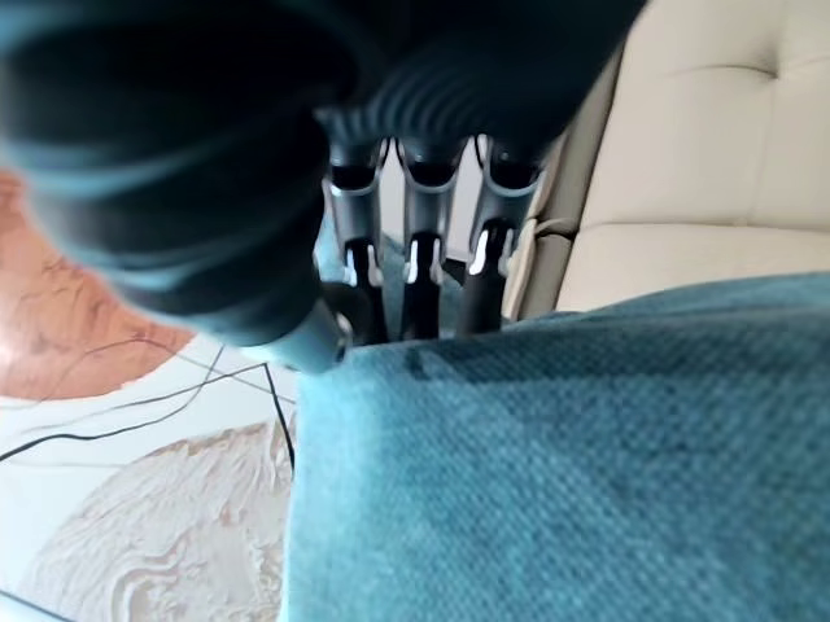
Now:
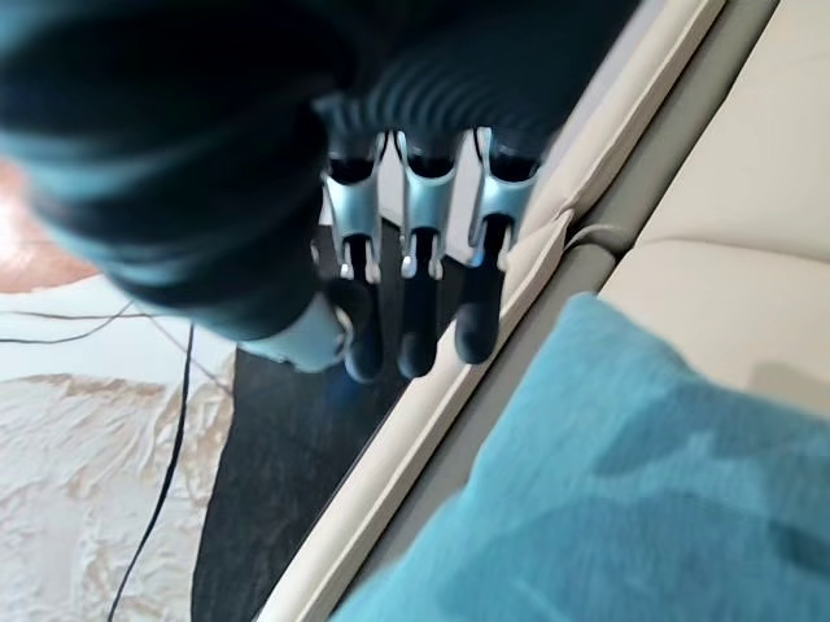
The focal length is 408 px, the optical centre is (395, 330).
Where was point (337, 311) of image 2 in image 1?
on the gripper
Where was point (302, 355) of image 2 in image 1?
on the gripper
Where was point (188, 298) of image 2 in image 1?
on the gripper
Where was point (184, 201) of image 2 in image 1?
on the gripper
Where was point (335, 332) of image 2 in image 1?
on the gripper
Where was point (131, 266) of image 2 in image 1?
on the gripper
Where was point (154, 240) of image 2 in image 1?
on the gripper
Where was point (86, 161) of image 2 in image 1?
on the gripper
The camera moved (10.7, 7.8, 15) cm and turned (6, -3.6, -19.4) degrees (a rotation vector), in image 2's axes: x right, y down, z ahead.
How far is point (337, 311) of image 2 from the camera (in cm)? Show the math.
In image 1: it moves with the camera, so can't triangulate
Estimated depth ≈ 10.2 cm
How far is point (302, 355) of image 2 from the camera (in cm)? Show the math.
In image 1: it moves with the camera, so can't triangulate
Estimated depth ≈ 9.3 cm
